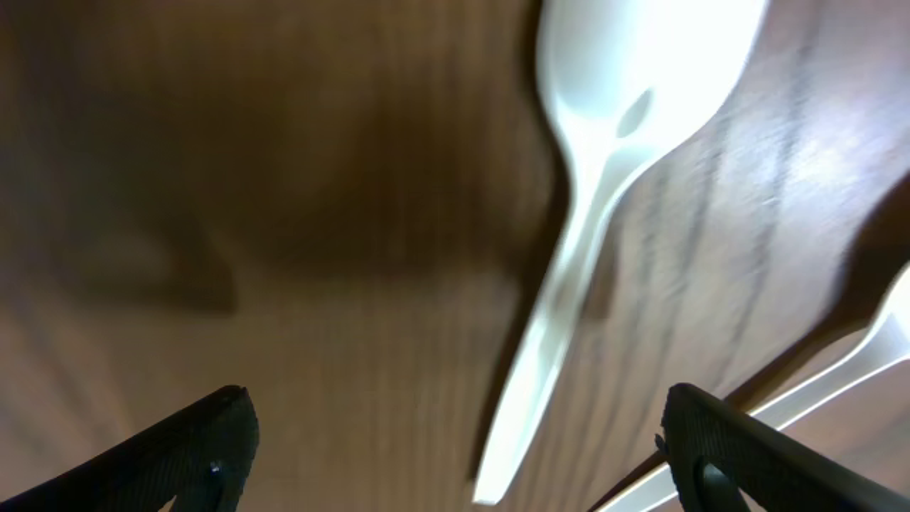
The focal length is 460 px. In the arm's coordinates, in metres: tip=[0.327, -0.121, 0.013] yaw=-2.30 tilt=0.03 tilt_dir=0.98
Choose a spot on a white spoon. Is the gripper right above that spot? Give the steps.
White spoon: pixel (640, 57)
Going straight down, the gripper lands at: (453, 349)
Gap right in the image ≈ 0.034 m
Gap up in the image ≈ 0.069 m
Image right, in the arm's axes = (cos(yaw), sin(yaw)) = (cos(-2.30), sin(-2.30)) = (-0.666, -0.746)
Image up, in the arm's axes = (-sin(yaw), cos(yaw)) = (0.746, -0.666)
Move = gap right × image right + gap up × image up = 0.034 × (-0.666, -0.746) + 0.069 × (0.746, -0.666) = (0.029, -0.071) m
Goal = tip + move = (0.327, -0.121) + (0.029, -0.071) = (0.356, -0.192) m
Distance to move = √(0.029² + (-0.071)²) = 0.077 m
Lined up (within 0.02 m)? 0.077 ≥ 0.02, so no
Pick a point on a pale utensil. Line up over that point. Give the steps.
Pale utensil: pixel (883, 349)
Going straight down, the gripper lands at: (453, 349)
Gap right in the image ≈ 0.106 m
Gap up in the image ≈ 0.004 m
Image right, in the arm's axes = (cos(yaw), sin(yaw)) = (cos(-2.30), sin(-2.30)) = (-0.666, -0.746)
Image up, in the arm's axes = (-sin(yaw), cos(yaw)) = (0.746, -0.666)
Move = gap right × image right + gap up × image up = 0.106 × (-0.666, -0.746) + 0.004 × (0.746, -0.666) = (-0.068, -0.082) m
Goal = tip + move = (0.327, -0.121) + (-0.068, -0.082) = (0.259, -0.203) m
Distance to move = √((-0.068)² + (-0.082)²) = 0.107 m
Lined up to begin with (within 0.02 m)? 0.107 ≥ 0.02, so no
